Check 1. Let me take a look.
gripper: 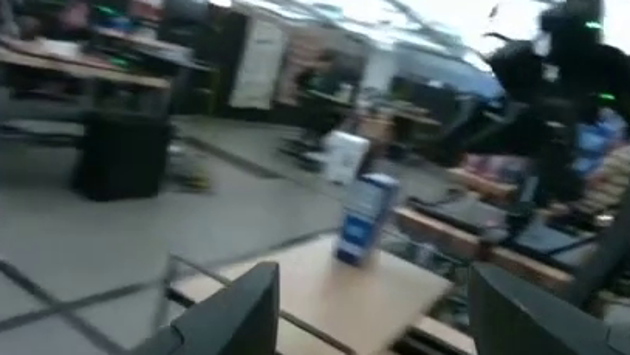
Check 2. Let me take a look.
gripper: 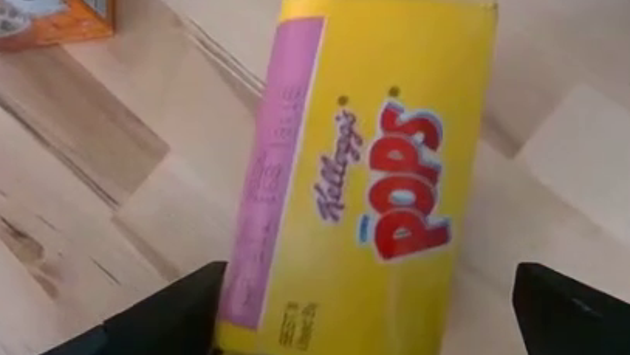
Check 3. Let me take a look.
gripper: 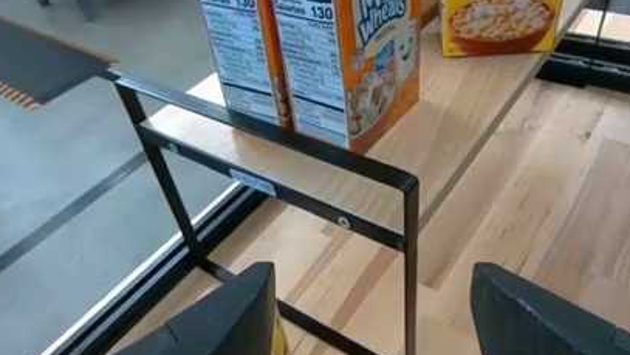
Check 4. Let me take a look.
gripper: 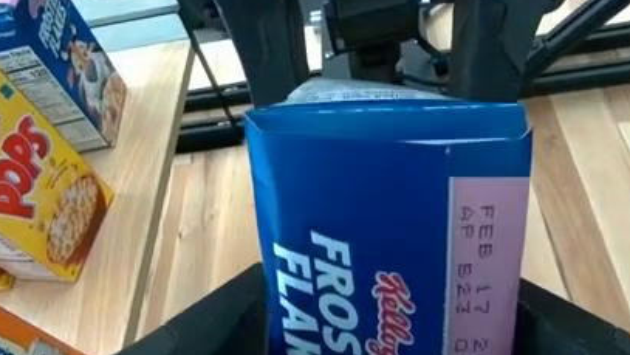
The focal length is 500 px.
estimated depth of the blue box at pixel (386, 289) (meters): 0.08
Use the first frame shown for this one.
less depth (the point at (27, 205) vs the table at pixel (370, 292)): table at pixel (370, 292)
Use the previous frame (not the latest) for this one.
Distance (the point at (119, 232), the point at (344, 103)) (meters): 1.62
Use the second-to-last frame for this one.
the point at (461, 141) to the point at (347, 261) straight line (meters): 0.17
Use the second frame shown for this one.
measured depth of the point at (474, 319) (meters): 0.19
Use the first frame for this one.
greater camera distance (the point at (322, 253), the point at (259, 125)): point at (259, 125)
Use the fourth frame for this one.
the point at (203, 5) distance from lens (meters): 0.14
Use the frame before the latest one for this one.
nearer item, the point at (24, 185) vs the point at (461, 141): point at (461, 141)
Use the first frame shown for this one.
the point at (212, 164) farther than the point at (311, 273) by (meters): 4.54
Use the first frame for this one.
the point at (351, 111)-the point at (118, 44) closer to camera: point at (118, 44)
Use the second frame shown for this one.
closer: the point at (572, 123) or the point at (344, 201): point at (344, 201)
